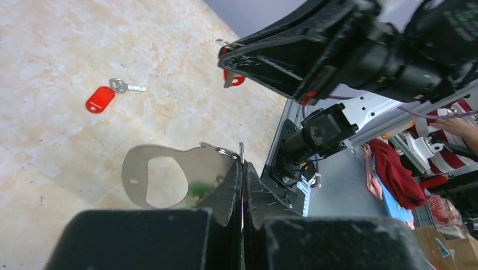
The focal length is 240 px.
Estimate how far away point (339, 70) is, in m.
0.204
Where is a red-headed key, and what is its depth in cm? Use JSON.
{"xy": [102, 97], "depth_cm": 32.8}
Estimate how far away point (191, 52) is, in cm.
50.8
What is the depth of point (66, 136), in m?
0.279
